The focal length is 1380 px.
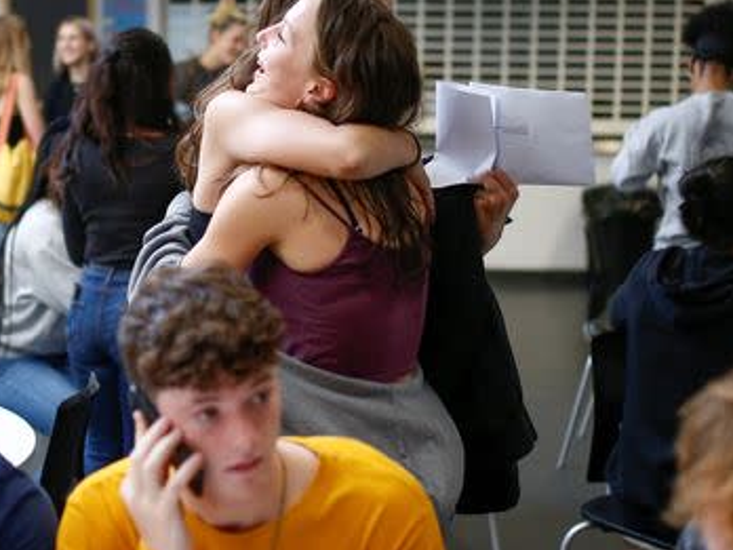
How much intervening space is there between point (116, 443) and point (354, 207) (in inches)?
66.2

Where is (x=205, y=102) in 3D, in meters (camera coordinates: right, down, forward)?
(-0.28, -0.30, 2.37)

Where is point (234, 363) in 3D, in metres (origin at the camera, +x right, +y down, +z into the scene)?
(-0.14, 0.10, 1.50)

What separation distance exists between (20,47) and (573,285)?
4815mm

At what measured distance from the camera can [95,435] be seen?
11.7 feet

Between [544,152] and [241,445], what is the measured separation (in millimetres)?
1292

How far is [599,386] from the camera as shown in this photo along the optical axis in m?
3.52

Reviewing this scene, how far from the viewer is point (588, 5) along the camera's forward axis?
32.2 feet

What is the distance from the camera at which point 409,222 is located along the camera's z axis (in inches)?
85.8

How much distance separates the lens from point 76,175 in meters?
3.69

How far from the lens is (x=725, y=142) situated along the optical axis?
4.96 meters

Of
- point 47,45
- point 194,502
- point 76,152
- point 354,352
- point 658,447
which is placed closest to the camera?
point 194,502

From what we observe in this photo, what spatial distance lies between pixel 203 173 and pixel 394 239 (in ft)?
1.13

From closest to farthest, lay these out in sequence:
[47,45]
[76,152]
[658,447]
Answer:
[658,447] < [76,152] < [47,45]

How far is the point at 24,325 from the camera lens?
152 inches

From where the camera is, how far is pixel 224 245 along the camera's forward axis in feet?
6.87

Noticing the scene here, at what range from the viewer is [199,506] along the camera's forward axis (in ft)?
5.02

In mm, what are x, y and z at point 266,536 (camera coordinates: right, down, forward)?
(-112, 294, 1542)

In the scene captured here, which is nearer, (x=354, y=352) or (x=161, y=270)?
(x=161, y=270)

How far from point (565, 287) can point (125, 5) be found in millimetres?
3653

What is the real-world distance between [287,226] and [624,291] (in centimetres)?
164

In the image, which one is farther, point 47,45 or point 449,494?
point 47,45

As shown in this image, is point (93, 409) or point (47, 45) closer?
point (93, 409)
